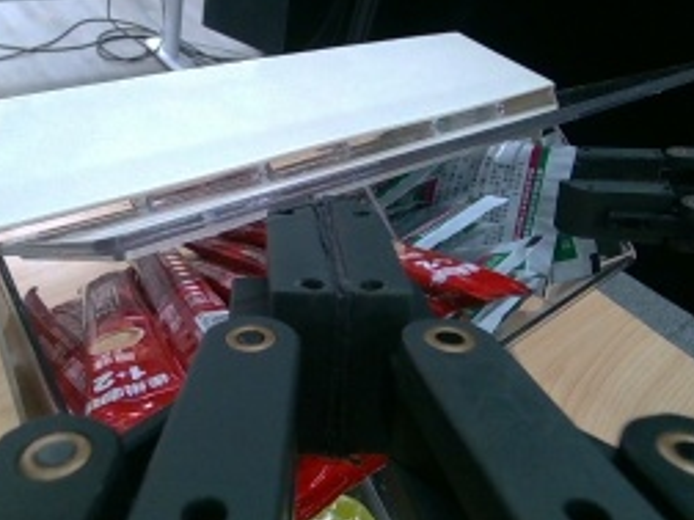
In this image, the depth of the red sachets at [119, 350] is roughly 6.0 in.
Looking at the surface at [42, 26] and the surface at [538, 257], the camera sits closer to the surface at [538, 257].
The surface at [557, 356] is more remote from the camera than the surface at [425, 61] by 9.8 in.
The estimated depth of the surface at [381, 169] from the camera is 8.5 in.
Of the surface at [455, 477] and the surface at [665, 111], the camera is farther from the surface at [665, 111].
A straight line from the surface at [455, 477] to the red sachets at [119, 350] would be 4.4 in long.
